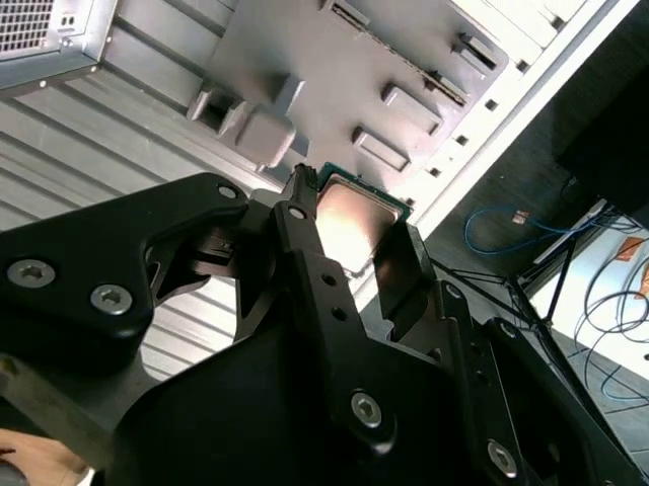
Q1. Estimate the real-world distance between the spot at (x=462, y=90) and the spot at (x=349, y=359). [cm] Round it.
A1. Close to 35 cm.

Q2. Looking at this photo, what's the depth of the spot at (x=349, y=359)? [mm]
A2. It's about 72 mm away.

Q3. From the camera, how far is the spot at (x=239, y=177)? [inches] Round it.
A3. 16 in, roughly.

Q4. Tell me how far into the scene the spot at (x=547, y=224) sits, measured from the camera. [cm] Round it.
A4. Estimated at 139 cm.

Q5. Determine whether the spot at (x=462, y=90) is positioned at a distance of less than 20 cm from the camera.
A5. no

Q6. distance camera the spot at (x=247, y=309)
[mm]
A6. Somewhere near 109 mm.

